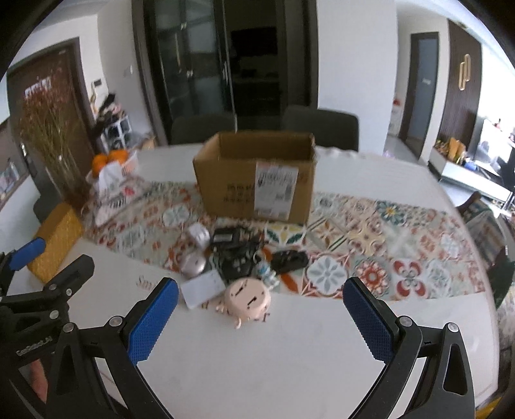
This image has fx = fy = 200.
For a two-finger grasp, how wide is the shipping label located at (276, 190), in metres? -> 0.077 metres
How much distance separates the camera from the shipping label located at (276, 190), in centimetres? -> 37.9 centimetres
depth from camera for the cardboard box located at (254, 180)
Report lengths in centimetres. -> 36.9 centimetres
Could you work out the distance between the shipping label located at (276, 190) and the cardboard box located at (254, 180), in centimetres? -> 4.6 centimetres
